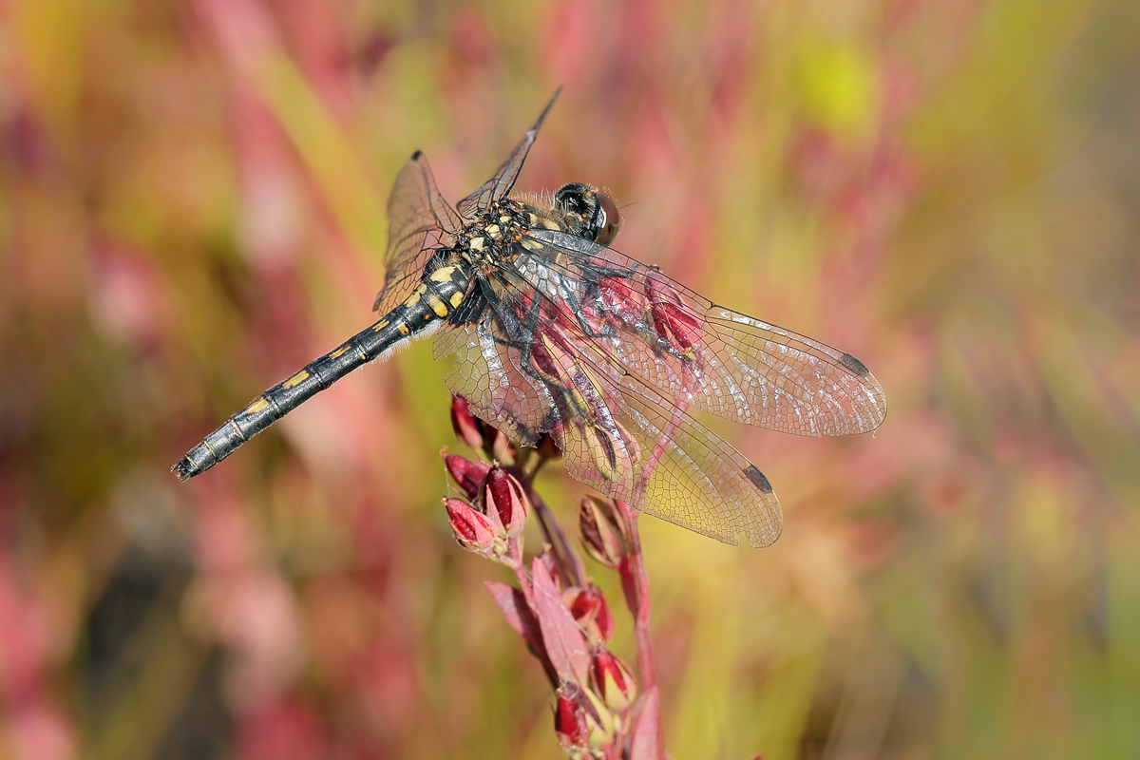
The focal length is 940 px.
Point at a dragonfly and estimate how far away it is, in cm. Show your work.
Location: (582, 354)
Edges: (383, 286), (873, 428)
Size in pixels = √((873 − 383)² + (428 − 286)²) = 510 px
Real size ≈ 3.8 cm
Distance = focal length × real size / size in pixels = 940 × 3.8 / 510 = 7.0 cm
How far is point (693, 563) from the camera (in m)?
0.100
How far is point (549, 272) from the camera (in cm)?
7.5
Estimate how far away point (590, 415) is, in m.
0.067
